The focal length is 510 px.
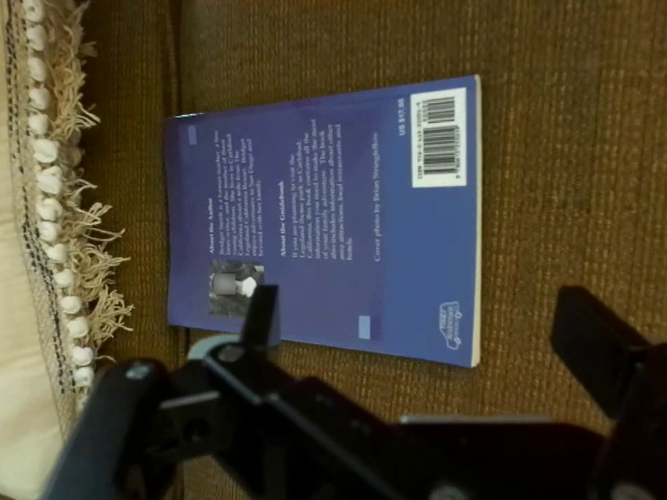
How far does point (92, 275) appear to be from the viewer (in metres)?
0.383

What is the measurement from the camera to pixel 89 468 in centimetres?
8.1

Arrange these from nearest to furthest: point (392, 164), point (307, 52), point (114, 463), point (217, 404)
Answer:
point (114, 463)
point (217, 404)
point (392, 164)
point (307, 52)

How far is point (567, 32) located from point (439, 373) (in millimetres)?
196

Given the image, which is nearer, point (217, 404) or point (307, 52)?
point (217, 404)

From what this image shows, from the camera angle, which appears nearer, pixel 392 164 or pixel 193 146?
pixel 392 164

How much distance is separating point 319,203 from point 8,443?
0.267m

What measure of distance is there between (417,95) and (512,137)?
56 mm

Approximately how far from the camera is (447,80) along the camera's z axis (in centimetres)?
27.8

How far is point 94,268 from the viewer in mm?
380

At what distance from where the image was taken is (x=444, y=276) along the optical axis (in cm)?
29.2

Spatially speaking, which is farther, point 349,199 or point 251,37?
point 251,37

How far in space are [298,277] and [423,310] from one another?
8.6 cm

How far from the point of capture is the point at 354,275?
318 millimetres

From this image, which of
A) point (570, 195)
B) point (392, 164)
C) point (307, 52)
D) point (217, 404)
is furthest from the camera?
point (307, 52)

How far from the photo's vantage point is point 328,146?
0.317 m

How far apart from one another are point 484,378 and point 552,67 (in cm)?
17.1

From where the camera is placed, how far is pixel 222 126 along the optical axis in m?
0.352

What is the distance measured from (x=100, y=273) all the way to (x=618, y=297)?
34.6 centimetres

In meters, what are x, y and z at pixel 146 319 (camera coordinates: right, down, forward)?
(-0.148, 0.055, 0.401)

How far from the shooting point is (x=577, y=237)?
0.267 meters

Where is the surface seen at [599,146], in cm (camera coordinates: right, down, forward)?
(13.3, -5.2, 26.1)

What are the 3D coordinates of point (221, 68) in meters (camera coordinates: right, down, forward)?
(-0.080, -0.129, 0.360)
